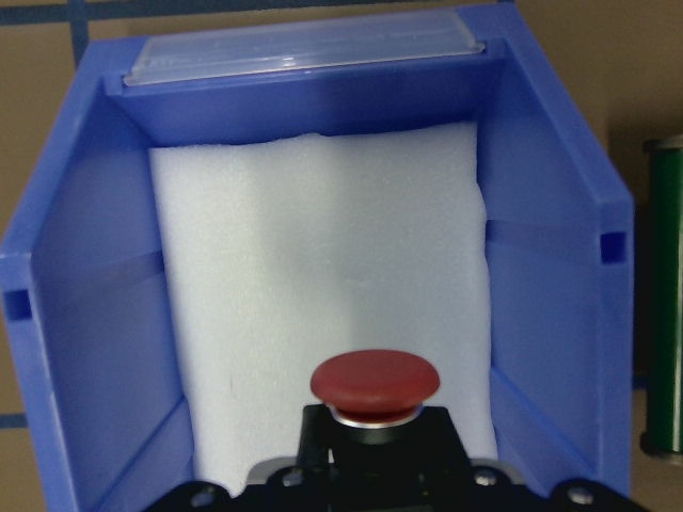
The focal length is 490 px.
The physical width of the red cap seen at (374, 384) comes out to 3.9 cm.
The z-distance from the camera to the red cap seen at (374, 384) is 14.6 cm.
